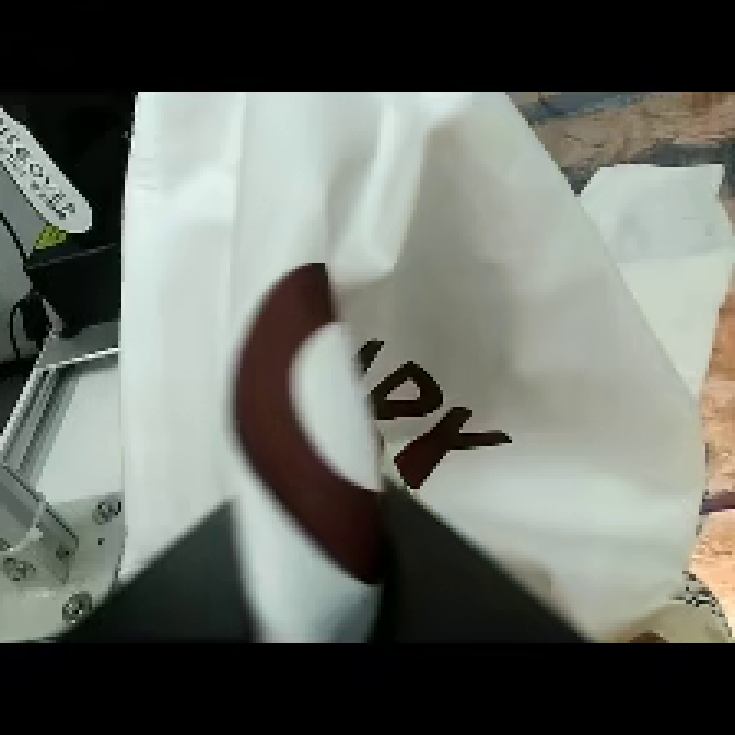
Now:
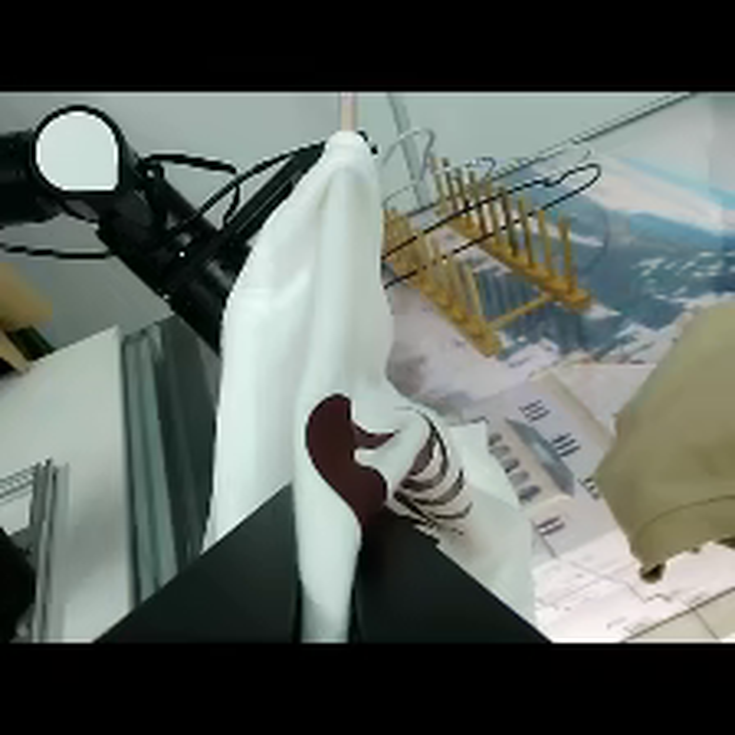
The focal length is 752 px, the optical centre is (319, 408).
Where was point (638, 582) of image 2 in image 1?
out of view
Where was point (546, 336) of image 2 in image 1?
out of view
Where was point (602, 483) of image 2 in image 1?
out of view
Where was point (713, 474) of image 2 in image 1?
out of view
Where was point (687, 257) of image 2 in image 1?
out of view
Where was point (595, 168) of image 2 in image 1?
out of view
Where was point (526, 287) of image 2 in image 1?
out of view
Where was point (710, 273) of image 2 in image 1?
out of view
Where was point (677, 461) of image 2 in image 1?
out of view
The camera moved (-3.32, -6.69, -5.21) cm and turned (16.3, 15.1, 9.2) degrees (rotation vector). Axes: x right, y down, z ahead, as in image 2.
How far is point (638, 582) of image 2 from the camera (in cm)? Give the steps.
In image 1: out of view, so can't triangulate
Depth by eye ≈ 52.5 cm
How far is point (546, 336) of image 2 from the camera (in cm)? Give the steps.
In image 1: out of view, so can't triangulate
Depth by eye ≈ 80.8 cm
